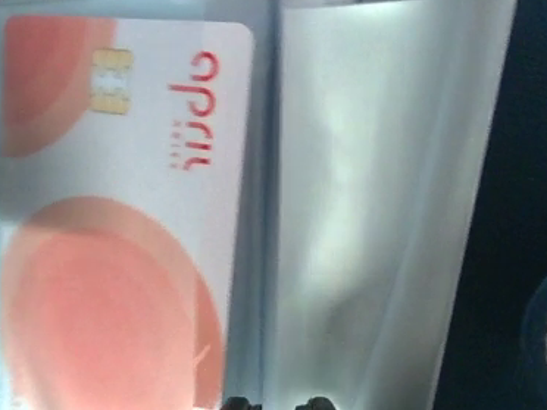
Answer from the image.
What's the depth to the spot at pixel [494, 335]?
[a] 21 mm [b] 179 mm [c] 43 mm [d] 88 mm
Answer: d
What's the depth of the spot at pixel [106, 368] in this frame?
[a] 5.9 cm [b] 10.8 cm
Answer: b
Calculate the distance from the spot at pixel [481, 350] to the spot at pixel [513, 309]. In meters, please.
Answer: 0.008 m.
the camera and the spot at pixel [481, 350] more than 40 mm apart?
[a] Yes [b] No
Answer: a
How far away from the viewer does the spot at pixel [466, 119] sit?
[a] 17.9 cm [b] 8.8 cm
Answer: b
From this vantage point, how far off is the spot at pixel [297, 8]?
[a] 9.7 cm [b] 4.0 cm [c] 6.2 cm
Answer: a
